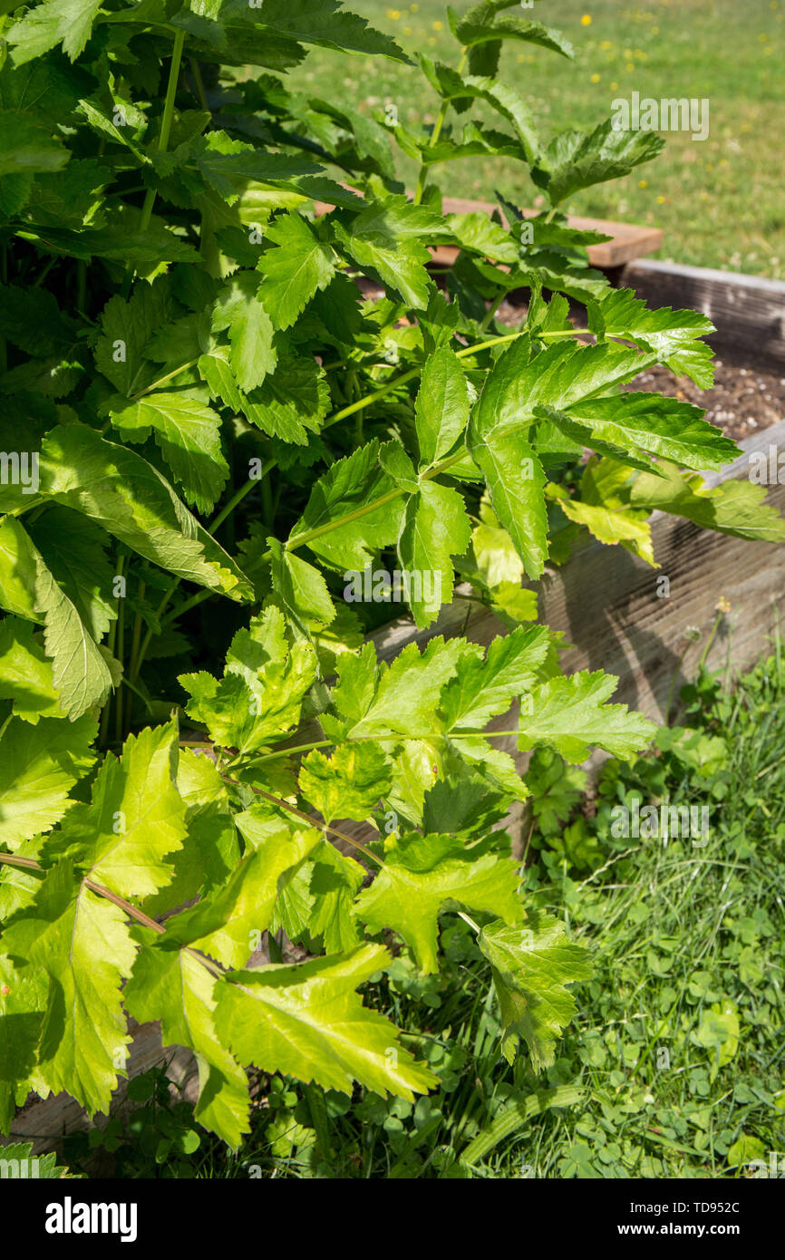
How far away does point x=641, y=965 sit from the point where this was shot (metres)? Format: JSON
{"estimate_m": 1.450}
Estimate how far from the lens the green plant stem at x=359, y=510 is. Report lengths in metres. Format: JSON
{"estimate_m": 0.989}
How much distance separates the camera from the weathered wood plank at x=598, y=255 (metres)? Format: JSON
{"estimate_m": 2.234}
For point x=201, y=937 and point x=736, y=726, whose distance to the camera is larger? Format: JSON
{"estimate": "point x=736, y=726"}
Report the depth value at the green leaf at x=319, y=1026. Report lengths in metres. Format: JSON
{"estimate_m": 0.767}
